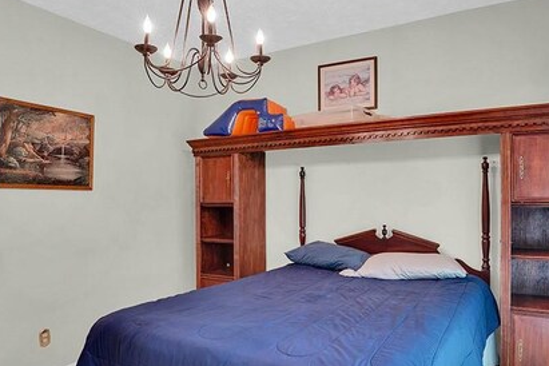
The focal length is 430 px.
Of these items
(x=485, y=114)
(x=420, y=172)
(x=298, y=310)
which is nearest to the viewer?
(x=298, y=310)

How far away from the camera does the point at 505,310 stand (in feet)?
8.49

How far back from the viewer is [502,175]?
8.59 ft

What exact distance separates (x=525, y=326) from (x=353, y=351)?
5.27 ft

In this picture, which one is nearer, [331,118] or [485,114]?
[485,114]

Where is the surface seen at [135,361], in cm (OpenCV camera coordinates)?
(-57, 73, 177)

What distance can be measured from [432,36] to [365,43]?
0.54 metres

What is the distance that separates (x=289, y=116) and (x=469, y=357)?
7.75ft

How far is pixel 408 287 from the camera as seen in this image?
263cm

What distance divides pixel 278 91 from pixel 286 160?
666 mm

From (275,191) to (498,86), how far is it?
201 cm

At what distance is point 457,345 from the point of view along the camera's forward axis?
1807 mm

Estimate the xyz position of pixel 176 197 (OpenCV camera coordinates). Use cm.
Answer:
(-94, 14, 418)

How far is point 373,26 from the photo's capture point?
11.3 feet

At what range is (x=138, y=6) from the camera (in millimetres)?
3077

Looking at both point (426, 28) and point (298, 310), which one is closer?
point (298, 310)

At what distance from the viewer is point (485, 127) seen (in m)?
2.69

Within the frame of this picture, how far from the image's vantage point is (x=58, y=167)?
3.20 m

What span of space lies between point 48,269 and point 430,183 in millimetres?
2901

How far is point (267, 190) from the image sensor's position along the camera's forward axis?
403 cm

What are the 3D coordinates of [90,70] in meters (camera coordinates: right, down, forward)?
(-1.46, -0.89, 3.45)

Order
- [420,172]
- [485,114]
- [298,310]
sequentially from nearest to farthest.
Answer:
1. [298,310]
2. [485,114]
3. [420,172]
